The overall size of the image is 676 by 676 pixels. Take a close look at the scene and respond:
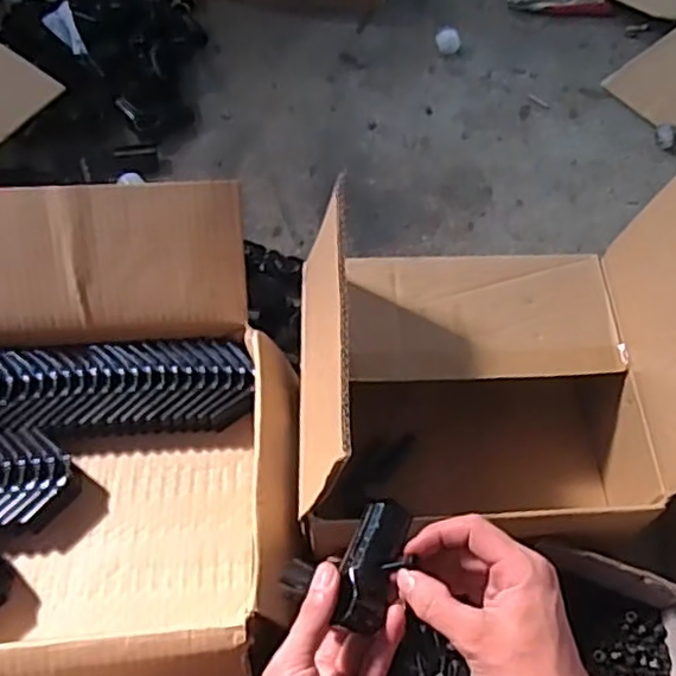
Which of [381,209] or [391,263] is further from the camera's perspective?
[381,209]

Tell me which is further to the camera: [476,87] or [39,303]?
[476,87]

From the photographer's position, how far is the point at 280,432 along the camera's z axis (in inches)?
26.04

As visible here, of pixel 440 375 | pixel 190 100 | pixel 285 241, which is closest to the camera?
pixel 440 375

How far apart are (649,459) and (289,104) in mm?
712

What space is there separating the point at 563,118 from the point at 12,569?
0.908 meters

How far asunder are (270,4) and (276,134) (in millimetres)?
273

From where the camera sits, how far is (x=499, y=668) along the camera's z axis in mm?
394

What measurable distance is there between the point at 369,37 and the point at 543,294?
24.64 inches

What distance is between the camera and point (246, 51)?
1111mm

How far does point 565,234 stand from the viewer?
3.039ft

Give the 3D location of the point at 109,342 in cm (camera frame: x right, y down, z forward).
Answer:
(-22.0, 0.4, 71.3)

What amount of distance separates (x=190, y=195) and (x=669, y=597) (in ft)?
1.833

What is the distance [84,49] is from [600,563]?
0.948m

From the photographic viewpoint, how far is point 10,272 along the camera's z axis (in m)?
0.688

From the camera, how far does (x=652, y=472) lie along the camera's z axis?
2.050ft

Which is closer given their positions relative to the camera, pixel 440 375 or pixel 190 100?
pixel 440 375

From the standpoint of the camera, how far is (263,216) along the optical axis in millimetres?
946

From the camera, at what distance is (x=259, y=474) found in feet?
2.054

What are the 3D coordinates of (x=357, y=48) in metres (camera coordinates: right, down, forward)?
(0.032, -0.455, 1.120)

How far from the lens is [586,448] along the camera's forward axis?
75.2 centimetres

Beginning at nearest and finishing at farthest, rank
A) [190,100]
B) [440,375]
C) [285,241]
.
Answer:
[440,375], [285,241], [190,100]

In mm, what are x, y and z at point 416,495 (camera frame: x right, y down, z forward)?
(82, 162, 737)
